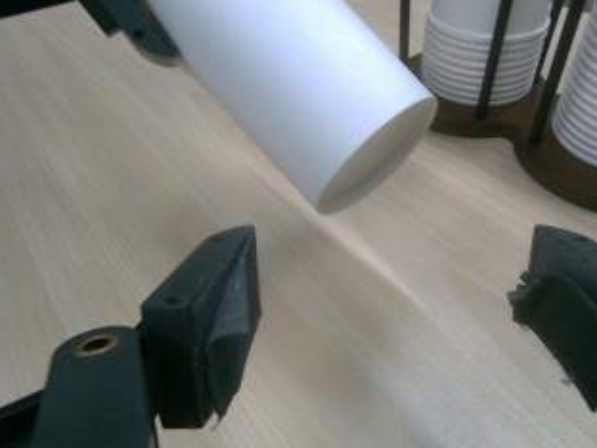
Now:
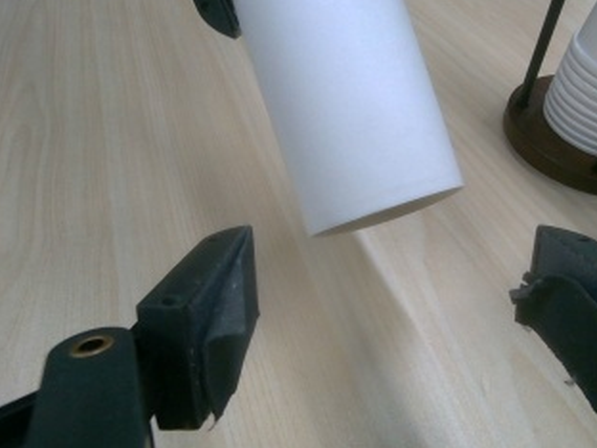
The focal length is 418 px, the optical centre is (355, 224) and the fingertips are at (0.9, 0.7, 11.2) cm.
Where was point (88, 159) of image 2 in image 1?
out of view
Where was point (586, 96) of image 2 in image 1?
[451, 57]
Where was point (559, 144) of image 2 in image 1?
[444, 104]
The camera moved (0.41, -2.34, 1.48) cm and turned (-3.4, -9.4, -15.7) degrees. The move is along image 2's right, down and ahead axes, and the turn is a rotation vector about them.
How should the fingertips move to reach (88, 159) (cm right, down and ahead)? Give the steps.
In image 1: out of view, so can't triangulate
Depth ≈ 23.3 cm
Right of the camera = (x − centre x) × depth / focal length = (88 − 355) × 23.3 / 418 = -14.9 cm
Down from the camera = (y − centre y) × depth / focal length = (159 − 224) × 23.3 / 418 = -3.6 cm
Offset = (right, down, depth) − fingertips = (-14.9, -3.6, 23.3) − (0.9, 0.7, 11.2) = (-15.8, -4.3, 12.1) cm
Would closing now pinch that exact spot? no
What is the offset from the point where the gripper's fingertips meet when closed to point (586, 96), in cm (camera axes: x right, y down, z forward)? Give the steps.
In image 1: (451, 57)
Lens distortion: small
With the camera's turn undone = (451, 57) rotated by (3.4, 9.4, 15.7) degrees = (580, 61)
Disparity in y = 61 − 96 = -35 px
Pixels from centre = 61 − 224 = -163 px
Depth = (focal length × move down − pixels from centre × move ahead) / disparity = (418 × (-2.34) − (-163) × 1.48) / (-35) = (-978.12 − (-241.24)) / (-35) = -736.88 / (-35) = 21.1 cm
Right of the camera = (x − centre x) × depth / focal length = (586 − 355) × 21.1 / 418 = 11.7 cm
Down from the camera = (y − centre y) × depth / focal length = (96 − 224) × 21.1 / 418 = -6.5 cm
Offset = (right, down, depth) − fingertips = (11.7, -6.5, 21.1) − (0.9, 0.7, 11.2) = (10.8, -7.2, 9.9) cm
Would closing now pinch that exact spot? no
